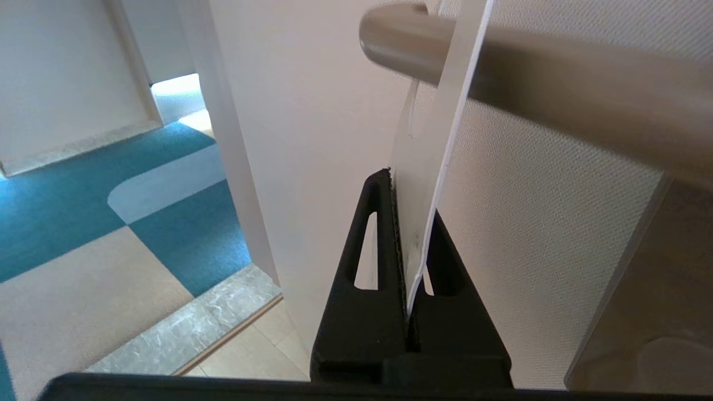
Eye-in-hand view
sensor-to-pixel 133,101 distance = 252 centimetres.
pixel 194,175 camera distance = 200 centimetres.
distance from camera to pixel 44,338 = 119 centimetres.
depth reading for pixel 49,366 = 111 centimetres.
pixel 89,66 z-depth = 228 centimetres.
pixel 154,301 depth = 129 centimetres.
camera range to pixel 156,269 = 142 centimetres.
